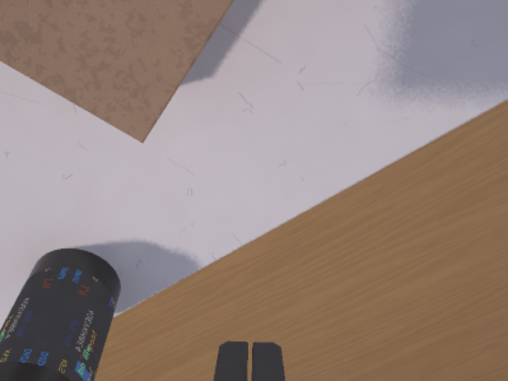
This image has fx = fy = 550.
Question: Distance of the spot at pixel x=14, y=259 from the lens?
(A) 2.7 cm
(B) 5.9 cm
(C) 27.5 cm
(D) 12.7 cm
Answer: C

Question: Distance of the bottle near x=42, y=361 from the lens?
(A) 9.9 cm
(B) 21.3 cm
Answer: B

Question: Distance of the spot at pixel x=48, y=28 from the lens?
(A) 115.7 cm
(B) 31.8 cm
(C) 16.7 cm
(D) 60.6 cm
Answer: C

Question: Distance of the spot at pixel x=398, y=334 from the lens?
(A) 117.1 cm
(B) 220.0 cm
Answer: A

Question: Distance of the spot at pixel x=447, y=236 from the lens?
(A) 190.0 cm
(B) 349.2 cm
(C) 103.4 cm
(D) 641.8 cm
Answer: C

